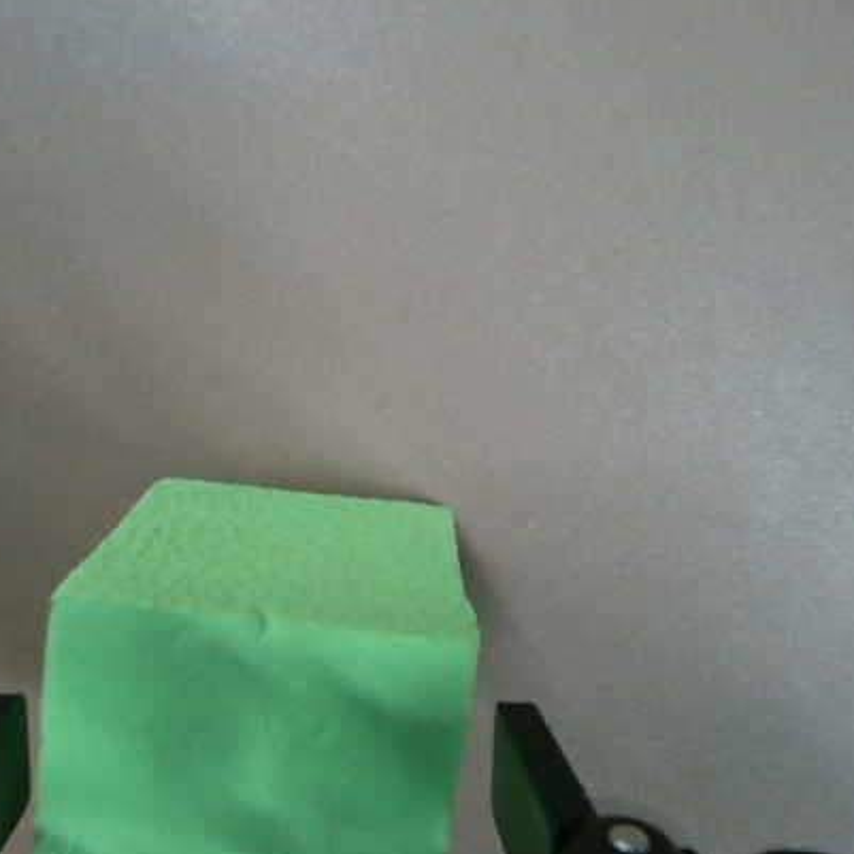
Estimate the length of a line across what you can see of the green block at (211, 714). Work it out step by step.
Real size ≈ 5.8 cm
Edge pixels: (42, 704), (465, 731)
Size in the image = √((465 − 42)² + (731 − 704)²) = 424 px
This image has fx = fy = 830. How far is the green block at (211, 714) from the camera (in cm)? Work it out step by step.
Distance from the camera = focal length × real size ÷ size in the image = 830 × 5.8 ÷ 424 = 11.4 cm
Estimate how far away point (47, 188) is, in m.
0.158
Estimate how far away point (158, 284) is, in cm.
16.0
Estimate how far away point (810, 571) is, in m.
0.159
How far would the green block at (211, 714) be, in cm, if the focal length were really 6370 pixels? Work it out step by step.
Distance from the camera = focal length × real size ÷ size in the image = 6370 × 5.8 ÷ 424 = 87.1 cm
